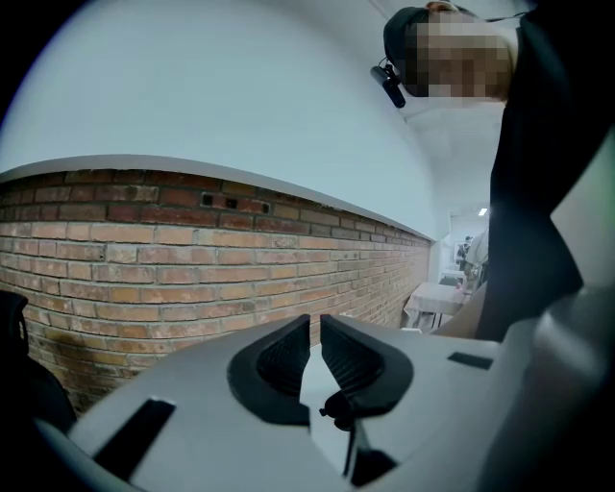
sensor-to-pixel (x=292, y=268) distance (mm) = 578
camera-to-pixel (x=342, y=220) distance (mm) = 752
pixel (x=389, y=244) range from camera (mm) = 1107
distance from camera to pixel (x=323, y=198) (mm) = 536
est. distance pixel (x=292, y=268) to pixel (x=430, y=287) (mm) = 2016
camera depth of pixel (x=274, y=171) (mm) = 371
